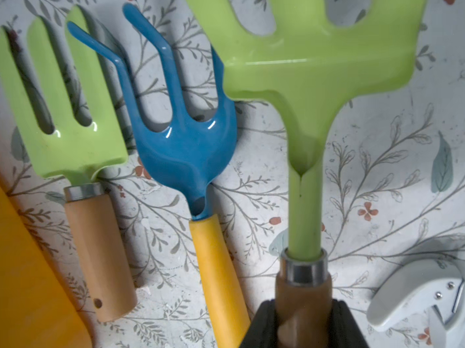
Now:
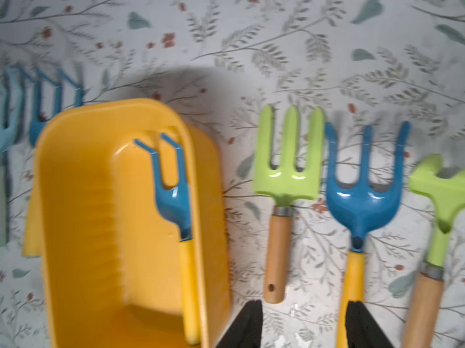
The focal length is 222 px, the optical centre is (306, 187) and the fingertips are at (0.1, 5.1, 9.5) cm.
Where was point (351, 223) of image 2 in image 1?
[183, 180]
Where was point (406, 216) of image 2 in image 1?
[263, 147]
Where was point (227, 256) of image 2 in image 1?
[55, 272]
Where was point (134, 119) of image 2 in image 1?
out of view
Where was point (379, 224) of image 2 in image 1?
[218, 170]
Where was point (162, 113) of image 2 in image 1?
out of view
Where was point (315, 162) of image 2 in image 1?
[106, 105]
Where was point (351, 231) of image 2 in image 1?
[185, 192]
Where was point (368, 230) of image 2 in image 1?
[208, 183]
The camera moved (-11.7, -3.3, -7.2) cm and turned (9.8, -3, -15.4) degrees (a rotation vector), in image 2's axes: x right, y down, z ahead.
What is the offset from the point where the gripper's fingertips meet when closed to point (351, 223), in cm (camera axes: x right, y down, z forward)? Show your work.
Match in image 1: (183, 180)
Lens distortion: small
Corrected for the turn = (183, 180) rotated by (-9.8, 3, 15.4) degrees = (199, 187)
Shift in x = 199 - 351 = -152 px
Pixels from centre = 199 - 306 = -107 px
Depth = (focal length · move right - pixels from centre · move ahead) / shift = (222 · (-11.7) - (-107) · (-7.2)) / (-152) = (-2597.4 - 770.4) / (-152) = -3367.8 / (-152) = 22.2 cm
Right of the camera ≈ 4.4 cm
Down from the camera ≈ 3.4 cm
Offset = (right, down, depth) - fingertips = (4.4, 3.4, 22.2) - (0.1, 5.1, 9.5) = (4.3, -1.7, 12.7) cm
If I closed now, would that point be between the fingertips? no
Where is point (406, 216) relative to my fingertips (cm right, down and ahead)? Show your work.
Match in image 1: (263, 147)
Lens distortion: small
Corrected for the turn = (263, 147) rotated by (-9.8, 3, 15.4) degrees = (282, 177)
Shift in x = 282 - 406 = -124 px
Pixels from centre = 282 - 306 = -24 px
Depth = (focal length · move right - pixels from centre · move ahead) / shift = (222 · (-11.7) - (-24) · (-7.2)) / (-124) = (-2597.4 - 172.8) / (-124) = -2770.2 / (-124) = 22.3 cm
Right of the camera = (x - centre x) · depth / focal length = (406 - 306) · 22.3 / 222 = 10.0 cm
Down from the camera = (y - centre y) · depth / focal length = (216 - 187) · 22.3 / 222 = 2.9 cm
Offset = (right, down, depth) - fingertips = (10.0, 2.9, 22.3) - (0.1, 5.1, 9.5) = (9.9, -2.2, 12.8) cm
If I closed now, would that point be between the fingertips? no
